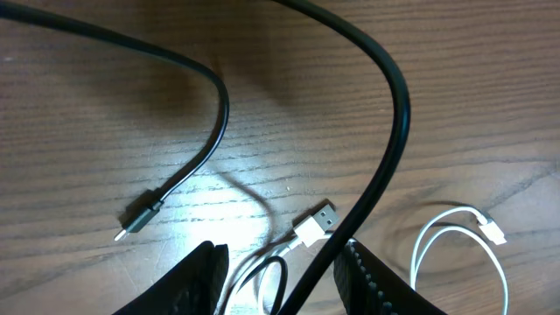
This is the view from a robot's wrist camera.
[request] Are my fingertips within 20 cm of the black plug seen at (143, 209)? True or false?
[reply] True
